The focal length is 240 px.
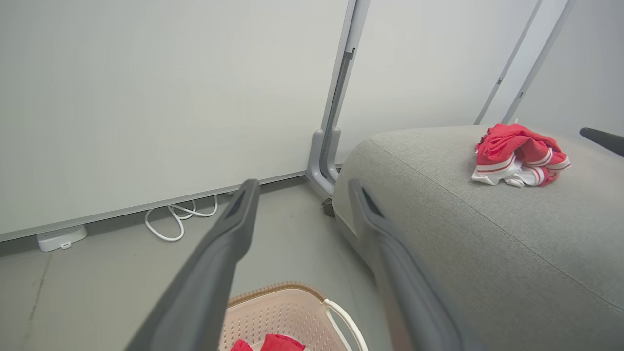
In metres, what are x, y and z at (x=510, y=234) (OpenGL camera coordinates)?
(0.291, -0.098, -0.340)

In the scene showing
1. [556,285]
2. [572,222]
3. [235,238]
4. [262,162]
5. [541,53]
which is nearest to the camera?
[235,238]

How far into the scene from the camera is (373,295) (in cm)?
59.6

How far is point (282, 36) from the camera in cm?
58.5

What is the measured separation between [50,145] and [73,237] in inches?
10.13

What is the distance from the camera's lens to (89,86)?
429 millimetres

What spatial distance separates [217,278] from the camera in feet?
0.211

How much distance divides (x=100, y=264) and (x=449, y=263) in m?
0.738

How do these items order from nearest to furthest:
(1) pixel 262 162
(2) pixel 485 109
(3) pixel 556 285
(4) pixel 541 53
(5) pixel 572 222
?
(3) pixel 556 285 → (5) pixel 572 222 → (1) pixel 262 162 → (4) pixel 541 53 → (2) pixel 485 109

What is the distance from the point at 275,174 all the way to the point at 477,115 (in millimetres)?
1272

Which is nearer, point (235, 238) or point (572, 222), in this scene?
point (235, 238)

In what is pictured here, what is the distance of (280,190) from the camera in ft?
2.903

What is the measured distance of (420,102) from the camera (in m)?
1.031

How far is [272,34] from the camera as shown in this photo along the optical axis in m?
0.567

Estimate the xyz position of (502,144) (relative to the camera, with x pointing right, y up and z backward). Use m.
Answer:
(0.330, 0.041, -0.405)

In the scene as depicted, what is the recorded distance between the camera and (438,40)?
87.5 cm

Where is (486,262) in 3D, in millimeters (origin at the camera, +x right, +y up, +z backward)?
(260, -141, -347)

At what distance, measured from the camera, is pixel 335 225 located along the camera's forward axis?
2.565 feet

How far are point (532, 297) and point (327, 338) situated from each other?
303 millimetres

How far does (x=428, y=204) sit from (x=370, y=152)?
0.182m

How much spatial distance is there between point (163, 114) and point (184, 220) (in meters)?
0.320

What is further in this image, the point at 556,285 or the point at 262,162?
the point at 262,162
